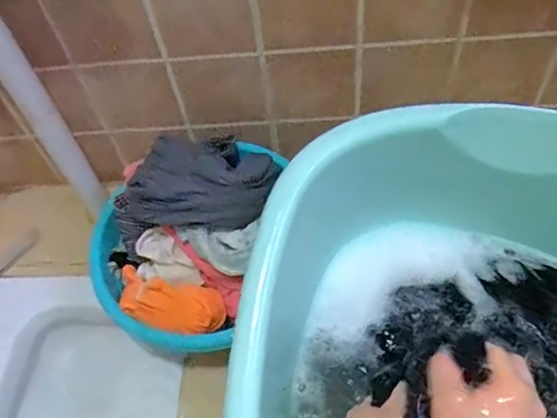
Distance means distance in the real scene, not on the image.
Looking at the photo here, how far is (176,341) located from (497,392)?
18.97 inches

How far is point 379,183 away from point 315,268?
0.442 ft

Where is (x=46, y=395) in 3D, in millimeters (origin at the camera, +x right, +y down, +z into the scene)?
(-415, 335, 926)

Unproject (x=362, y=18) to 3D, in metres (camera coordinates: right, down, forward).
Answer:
(0.123, -0.279, 0.748)

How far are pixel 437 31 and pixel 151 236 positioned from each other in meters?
0.53

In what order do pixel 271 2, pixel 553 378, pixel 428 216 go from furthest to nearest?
1. pixel 271 2
2. pixel 428 216
3. pixel 553 378

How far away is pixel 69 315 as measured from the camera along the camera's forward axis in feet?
3.16

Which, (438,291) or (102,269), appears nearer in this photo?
(438,291)

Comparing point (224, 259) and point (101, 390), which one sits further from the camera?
point (101, 390)

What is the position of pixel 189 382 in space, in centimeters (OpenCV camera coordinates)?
(-13.5, 26.3, 78.4)

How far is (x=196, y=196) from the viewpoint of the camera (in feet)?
2.37

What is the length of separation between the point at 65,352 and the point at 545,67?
0.97 m

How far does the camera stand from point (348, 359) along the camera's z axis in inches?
23.29

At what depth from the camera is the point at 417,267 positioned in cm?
62.3

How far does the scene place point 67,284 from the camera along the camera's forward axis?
991mm

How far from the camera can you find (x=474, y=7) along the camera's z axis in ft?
2.43

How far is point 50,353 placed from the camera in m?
0.95

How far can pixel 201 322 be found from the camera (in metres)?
0.72

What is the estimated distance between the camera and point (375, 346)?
1.955 feet

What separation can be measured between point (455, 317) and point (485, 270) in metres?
0.07

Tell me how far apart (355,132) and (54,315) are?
2.359 feet

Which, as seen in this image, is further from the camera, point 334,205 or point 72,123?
point 72,123

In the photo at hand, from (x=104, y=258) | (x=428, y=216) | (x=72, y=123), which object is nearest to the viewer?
(x=428, y=216)
